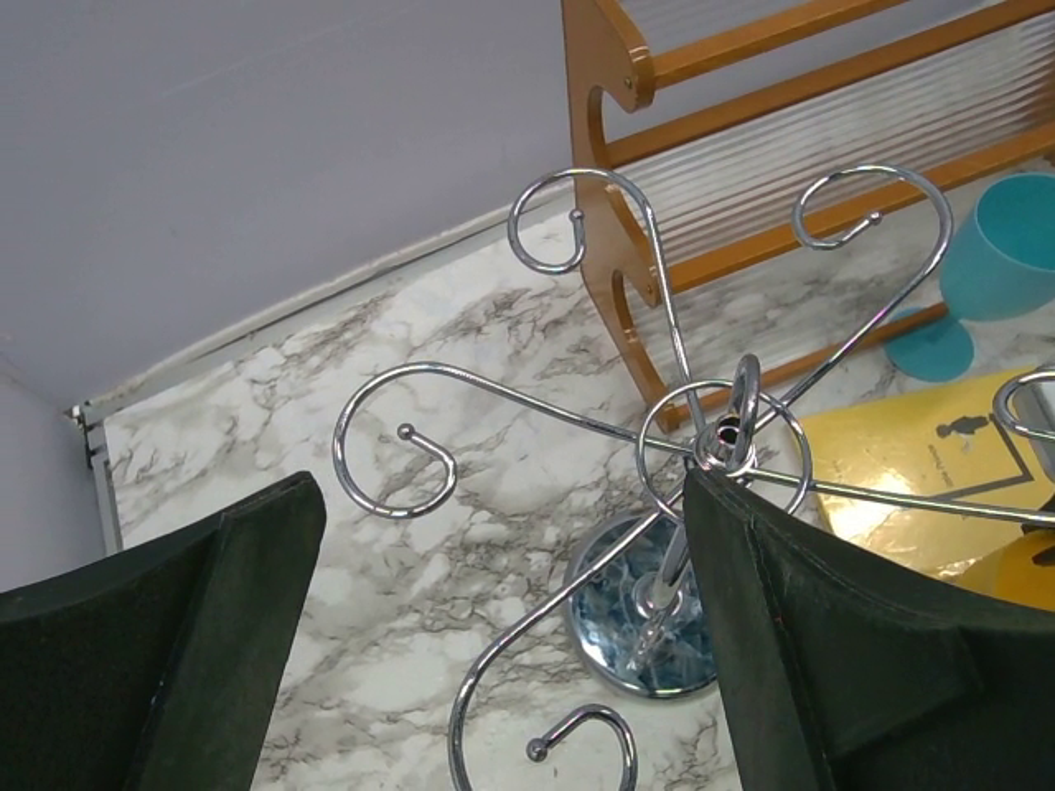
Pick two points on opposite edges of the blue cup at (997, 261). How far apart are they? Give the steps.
True size ≈ 9.3 cm
Endpoints: (997, 183), (997, 318)
Size in the image = 318 - 183 = 135 px
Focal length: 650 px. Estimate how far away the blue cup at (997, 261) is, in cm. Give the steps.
Depth = focal length · true size / size in the image = 650 · 9.3 / 135 = 44.8 cm
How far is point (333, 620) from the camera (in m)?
0.522
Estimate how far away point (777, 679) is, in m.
0.095
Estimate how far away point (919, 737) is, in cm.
6.2
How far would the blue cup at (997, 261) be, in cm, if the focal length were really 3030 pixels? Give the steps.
Depth = focal length · true size / size in the image = 3030 · 9.3 / 135 = 208.7 cm
